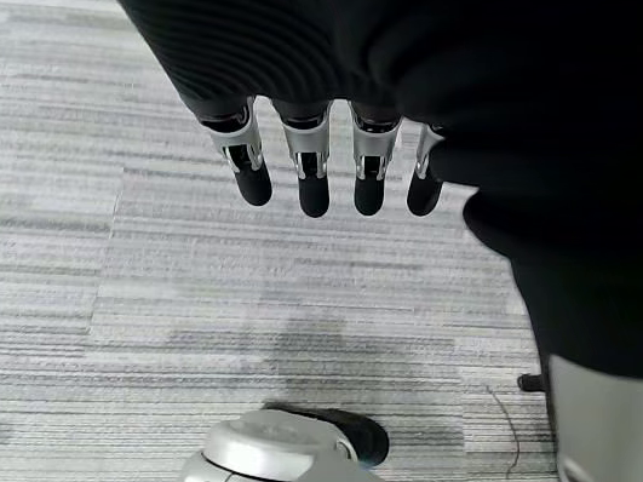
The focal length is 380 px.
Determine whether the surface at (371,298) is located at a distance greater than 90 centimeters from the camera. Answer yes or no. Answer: no
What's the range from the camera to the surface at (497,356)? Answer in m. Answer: ~0.548 meters
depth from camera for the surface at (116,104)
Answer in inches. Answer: ~25.3 inches
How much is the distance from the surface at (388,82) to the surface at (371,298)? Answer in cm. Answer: ~51.4 centimeters
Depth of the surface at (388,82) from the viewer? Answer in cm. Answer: ~6.8 centimeters
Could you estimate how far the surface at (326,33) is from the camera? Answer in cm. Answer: ~7.3 centimeters
